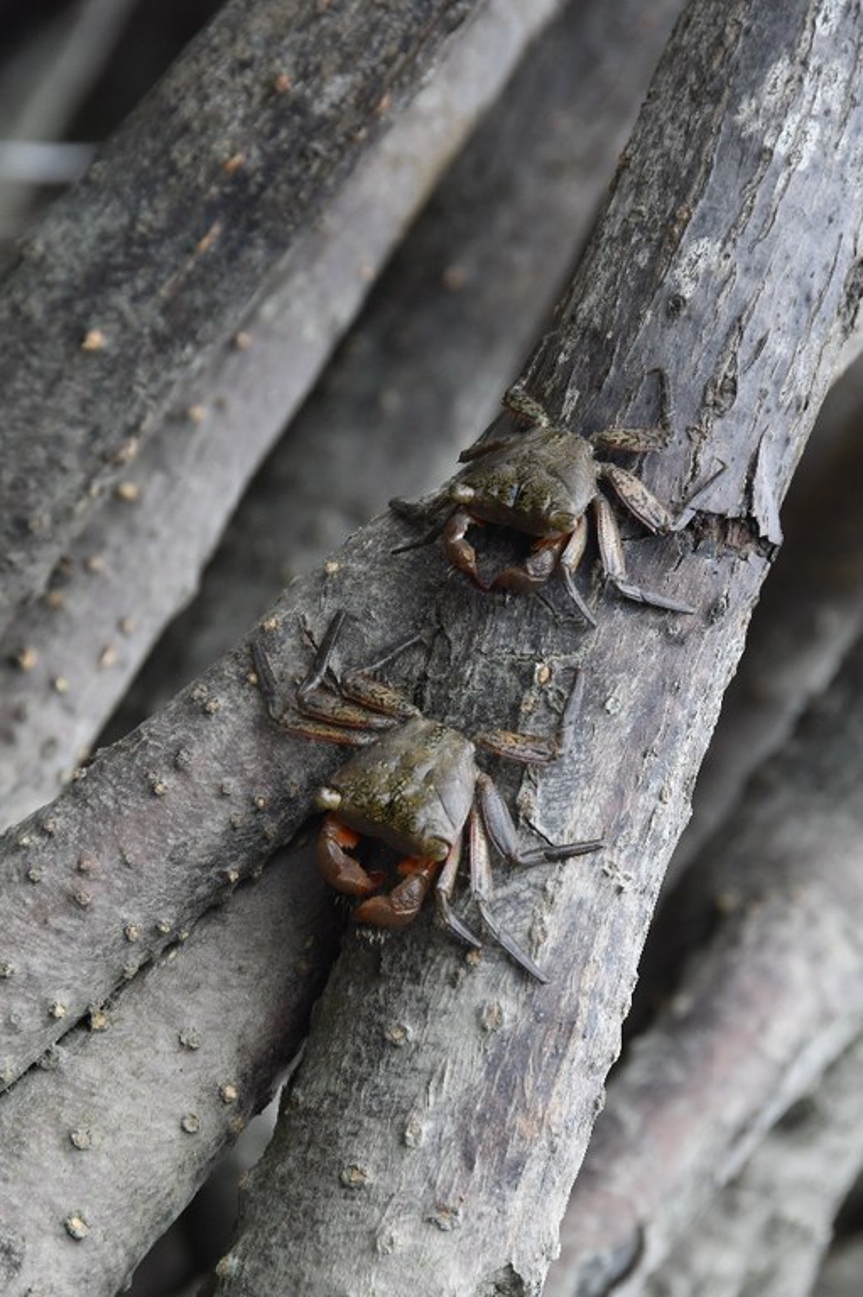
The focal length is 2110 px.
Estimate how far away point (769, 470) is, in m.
0.295
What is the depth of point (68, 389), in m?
0.354
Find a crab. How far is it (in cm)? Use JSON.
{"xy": [411, 794], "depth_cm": 28.1}
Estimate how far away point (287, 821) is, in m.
0.300
